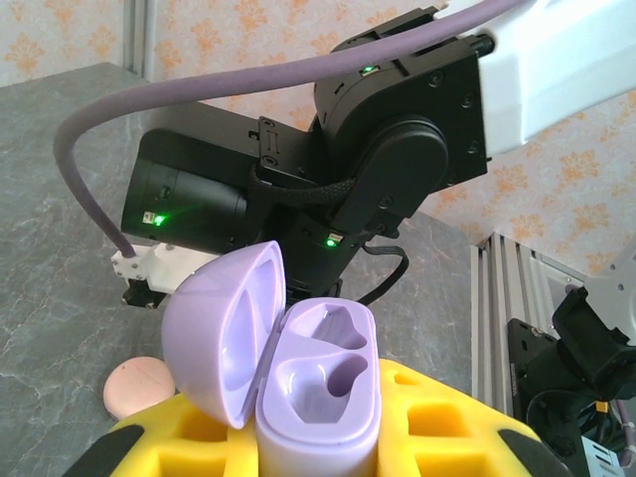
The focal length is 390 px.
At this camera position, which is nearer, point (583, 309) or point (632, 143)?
point (583, 309)

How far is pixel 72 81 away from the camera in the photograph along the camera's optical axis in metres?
0.602

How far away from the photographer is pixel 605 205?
0.607 meters

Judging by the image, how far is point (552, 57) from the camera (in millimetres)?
149

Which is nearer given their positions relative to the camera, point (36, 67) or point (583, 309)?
point (583, 309)

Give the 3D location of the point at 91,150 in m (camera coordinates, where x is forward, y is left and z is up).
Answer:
(0.495, 0.283, 0.113)

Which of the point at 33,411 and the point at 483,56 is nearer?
the point at 483,56

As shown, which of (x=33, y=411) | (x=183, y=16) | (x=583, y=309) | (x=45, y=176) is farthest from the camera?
(x=183, y=16)

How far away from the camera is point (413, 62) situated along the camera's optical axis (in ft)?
0.484

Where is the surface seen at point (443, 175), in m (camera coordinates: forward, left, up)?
(0.159, -0.053, 0.026)

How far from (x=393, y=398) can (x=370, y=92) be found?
0.374 ft

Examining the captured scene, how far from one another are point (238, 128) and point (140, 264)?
119mm

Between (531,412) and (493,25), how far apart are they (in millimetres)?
398

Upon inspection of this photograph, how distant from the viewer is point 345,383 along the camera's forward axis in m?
0.073

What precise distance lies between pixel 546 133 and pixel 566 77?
19.75 inches

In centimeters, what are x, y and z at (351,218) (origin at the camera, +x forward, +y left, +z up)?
(17.3, -1.7, 0.9)

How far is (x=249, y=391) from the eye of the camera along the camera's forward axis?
0.214 feet

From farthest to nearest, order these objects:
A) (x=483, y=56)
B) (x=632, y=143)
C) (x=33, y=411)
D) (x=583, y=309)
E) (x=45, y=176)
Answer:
(x=632, y=143), (x=45, y=176), (x=583, y=309), (x=33, y=411), (x=483, y=56)

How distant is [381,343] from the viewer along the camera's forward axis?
41.7 cm

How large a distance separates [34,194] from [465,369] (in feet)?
1.651

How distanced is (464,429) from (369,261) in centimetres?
45.3

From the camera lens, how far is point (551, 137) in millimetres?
581

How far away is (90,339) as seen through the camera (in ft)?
1.047
